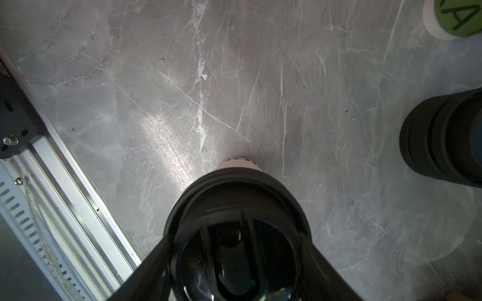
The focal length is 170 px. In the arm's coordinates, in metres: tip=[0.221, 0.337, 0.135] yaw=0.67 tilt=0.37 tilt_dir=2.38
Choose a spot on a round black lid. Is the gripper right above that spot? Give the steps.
Round black lid: pixel (235, 190)
Where the gripper would land: (233, 242)
Error right in the image ~ 0.001 m
Error up in the image ~ 0.029 m
Image right, in the arm's axes = (cos(yaw), sin(yaw)) = (cos(0.67), sin(0.67)) = (0.784, 0.621)
Image up, in the arm's axes = (-sin(yaw), cos(yaw)) = (-0.621, 0.784)
Move = error right * image right + error up * image up = 0.001 * (0.784, 0.621) + 0.029 * (-0.621, 0.784) = (-0.017, 0.023) m
Goal = tip + move = (0.221, 0.337) + (-0.017, 0.023) = (0.204, 0.360) m
Distance to move = sqrt((-0.017)**2 + 0.023**2) = 0.029 m
Lined up (within 0.02 m)? 0.029 >= 0.02, so no
